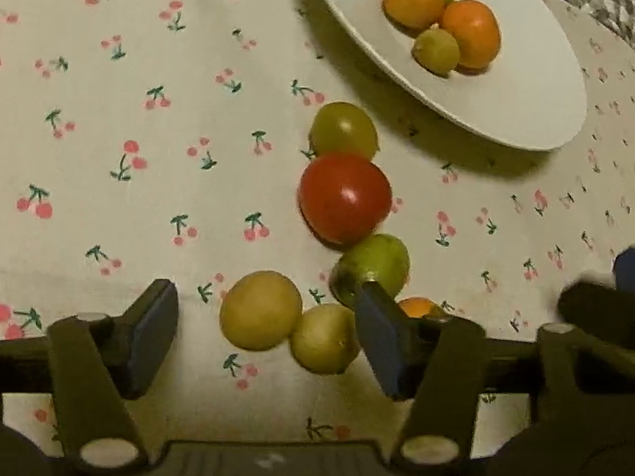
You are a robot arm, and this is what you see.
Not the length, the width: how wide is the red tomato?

3.7 cm

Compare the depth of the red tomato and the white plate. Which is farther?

The white plate

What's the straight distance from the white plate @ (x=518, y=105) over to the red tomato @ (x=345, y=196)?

16.4 cm

